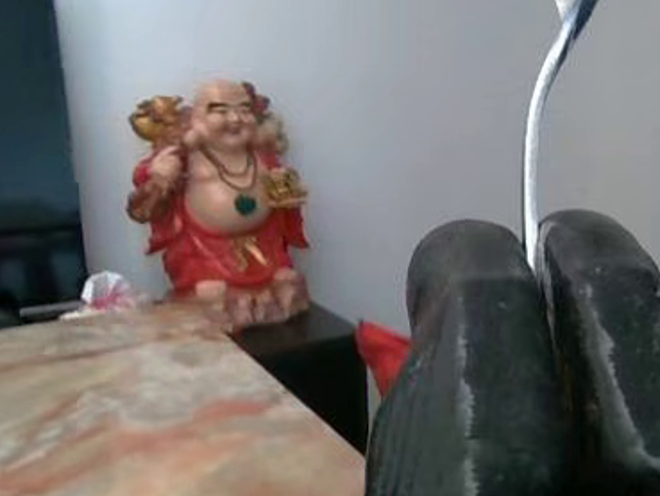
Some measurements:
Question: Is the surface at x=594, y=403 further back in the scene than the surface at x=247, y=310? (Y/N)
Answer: N

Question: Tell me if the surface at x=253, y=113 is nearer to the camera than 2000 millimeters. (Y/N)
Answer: Y

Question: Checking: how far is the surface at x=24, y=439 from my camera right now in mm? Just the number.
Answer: 594

